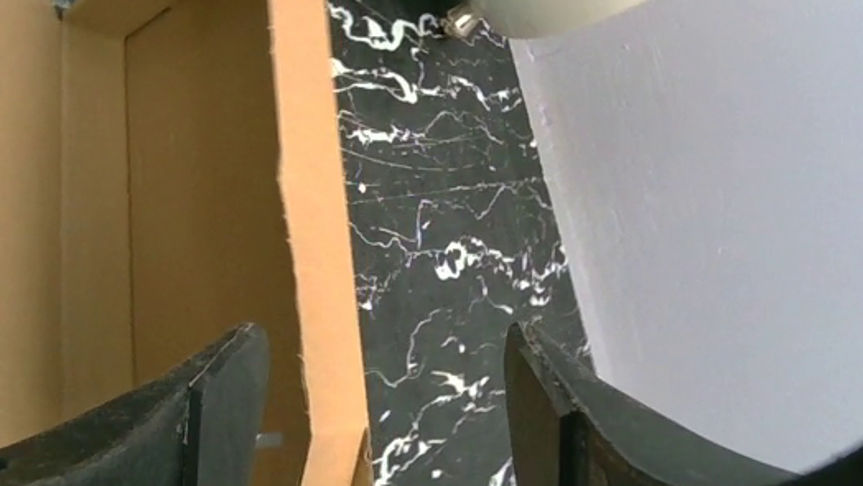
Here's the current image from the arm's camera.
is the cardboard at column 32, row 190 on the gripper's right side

Nope.

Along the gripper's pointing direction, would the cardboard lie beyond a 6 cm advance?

Yep.

